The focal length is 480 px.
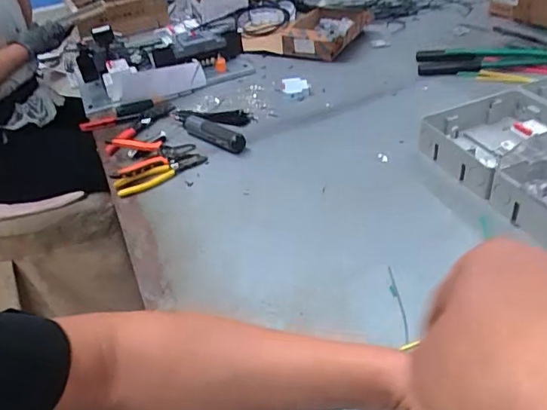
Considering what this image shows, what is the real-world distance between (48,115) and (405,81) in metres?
0.821

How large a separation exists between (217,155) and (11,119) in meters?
0.530

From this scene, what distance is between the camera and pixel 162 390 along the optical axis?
36.9 cm

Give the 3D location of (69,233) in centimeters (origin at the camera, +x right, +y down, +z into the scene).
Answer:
(-47.4, 6.6, 111.9)

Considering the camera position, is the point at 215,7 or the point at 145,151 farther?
the point at 215,7

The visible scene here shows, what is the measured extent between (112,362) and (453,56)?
0.950 meters

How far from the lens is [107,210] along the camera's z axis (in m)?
1.131

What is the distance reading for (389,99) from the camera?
0.972m

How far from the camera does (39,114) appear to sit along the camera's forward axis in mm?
1119

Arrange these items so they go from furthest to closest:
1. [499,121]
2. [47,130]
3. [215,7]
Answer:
[215,7] → [47,130] → [499,121]

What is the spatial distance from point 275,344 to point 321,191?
1.325 ft

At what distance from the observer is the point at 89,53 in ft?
3.549

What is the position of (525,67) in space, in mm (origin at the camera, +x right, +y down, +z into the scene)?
(524, -286, 1001)

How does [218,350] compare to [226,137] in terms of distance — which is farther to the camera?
[226,137]

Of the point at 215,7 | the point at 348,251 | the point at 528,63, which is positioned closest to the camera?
the point at 348,251

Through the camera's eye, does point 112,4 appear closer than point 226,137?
No

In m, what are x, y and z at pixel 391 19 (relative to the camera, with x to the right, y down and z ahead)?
(0.314, -0.491, 1.278)

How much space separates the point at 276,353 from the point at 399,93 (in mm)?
732

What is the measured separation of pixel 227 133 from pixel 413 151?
1.082 feet

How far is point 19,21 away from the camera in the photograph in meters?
1.073

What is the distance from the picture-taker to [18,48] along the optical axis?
1.038 meters

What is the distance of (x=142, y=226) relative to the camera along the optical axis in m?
0.746

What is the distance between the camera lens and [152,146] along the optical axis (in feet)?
2.890
